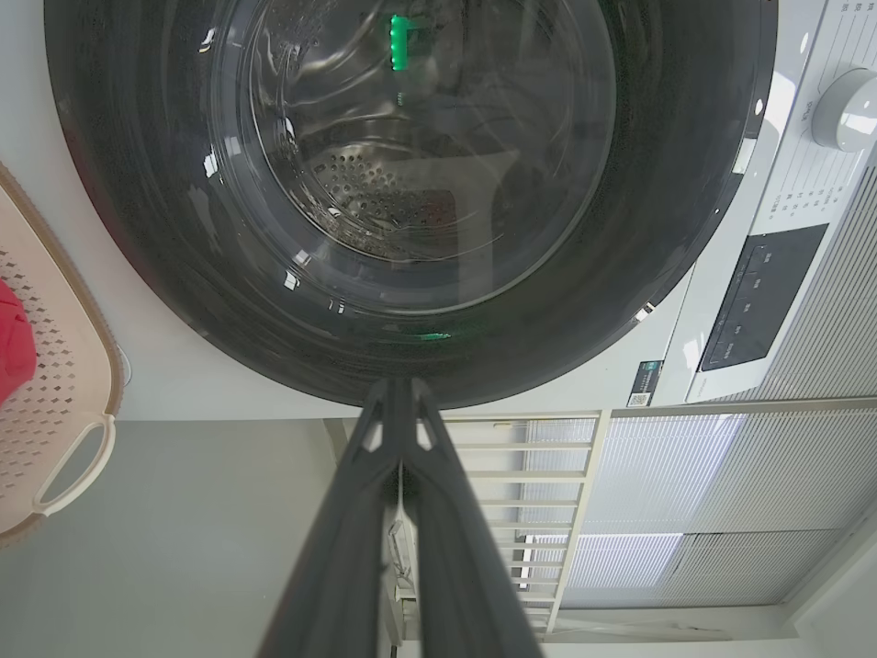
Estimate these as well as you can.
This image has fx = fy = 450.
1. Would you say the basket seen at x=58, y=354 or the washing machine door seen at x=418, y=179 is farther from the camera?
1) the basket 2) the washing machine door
1
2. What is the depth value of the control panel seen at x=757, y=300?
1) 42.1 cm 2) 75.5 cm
1
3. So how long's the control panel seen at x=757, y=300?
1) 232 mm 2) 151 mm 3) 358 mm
2
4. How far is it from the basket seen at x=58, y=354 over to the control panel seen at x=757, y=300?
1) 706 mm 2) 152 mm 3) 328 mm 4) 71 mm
1
